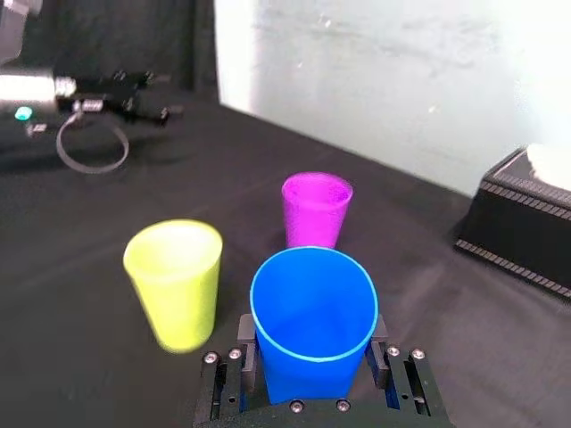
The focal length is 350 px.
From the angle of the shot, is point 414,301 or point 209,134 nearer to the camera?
point 414,301

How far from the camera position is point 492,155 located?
71.1 cm

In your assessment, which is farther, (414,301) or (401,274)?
(401,274)

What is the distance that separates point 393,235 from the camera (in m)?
0.415

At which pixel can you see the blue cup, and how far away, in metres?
(313, 321), 0.200 metres

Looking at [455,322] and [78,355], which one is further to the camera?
[455,322]

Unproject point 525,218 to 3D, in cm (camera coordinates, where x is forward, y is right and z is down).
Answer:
(33.7, 22.8, -0.1)

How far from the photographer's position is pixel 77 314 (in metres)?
0.289

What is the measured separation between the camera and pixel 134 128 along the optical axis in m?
0.655

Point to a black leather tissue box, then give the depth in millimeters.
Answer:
[527, 231], 338 millimeters

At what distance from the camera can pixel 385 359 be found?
15.7 cm

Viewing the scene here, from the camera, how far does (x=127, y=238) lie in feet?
1.238

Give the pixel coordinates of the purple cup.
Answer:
[317,209]

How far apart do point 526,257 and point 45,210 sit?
52.9cm

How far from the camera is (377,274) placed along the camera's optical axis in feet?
1.164

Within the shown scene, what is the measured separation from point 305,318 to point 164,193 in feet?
1.081

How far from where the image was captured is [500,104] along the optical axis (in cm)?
67.1

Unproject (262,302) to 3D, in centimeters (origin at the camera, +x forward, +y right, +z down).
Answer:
(17.9, -1.3, 4.2)

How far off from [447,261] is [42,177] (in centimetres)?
52.7

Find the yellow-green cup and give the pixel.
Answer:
(176, 281)

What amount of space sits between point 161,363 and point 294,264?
0.147 metres
